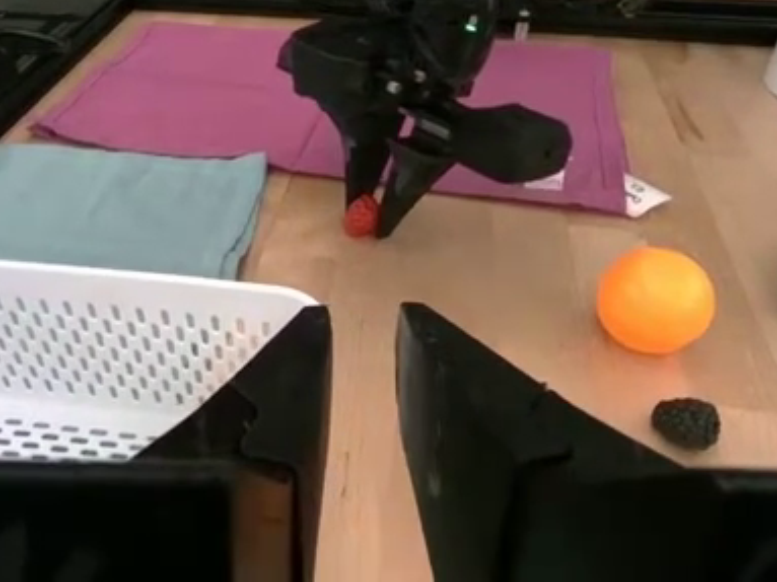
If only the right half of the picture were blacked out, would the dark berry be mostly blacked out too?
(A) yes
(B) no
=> (A)
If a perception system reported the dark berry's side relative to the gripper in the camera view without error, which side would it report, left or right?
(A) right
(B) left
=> (A)
